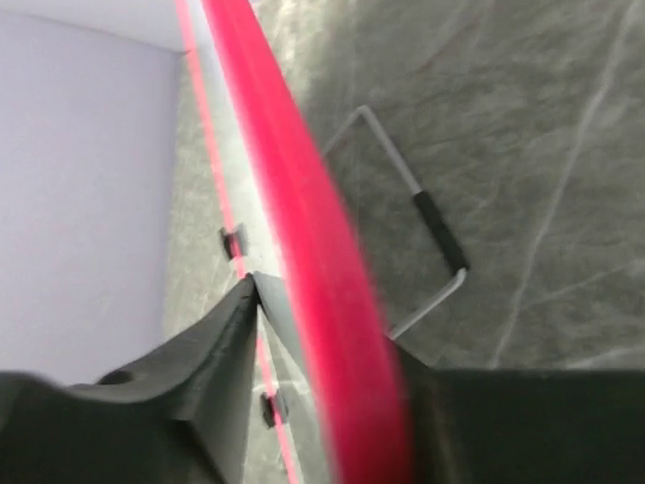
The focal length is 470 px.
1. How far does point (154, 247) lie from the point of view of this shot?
86 centimetres
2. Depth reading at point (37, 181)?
75 centimetres
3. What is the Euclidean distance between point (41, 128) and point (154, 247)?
27 centimetres
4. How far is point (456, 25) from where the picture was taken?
26 centimetres
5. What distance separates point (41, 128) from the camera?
74 centimetres
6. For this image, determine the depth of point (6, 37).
70 centimetres
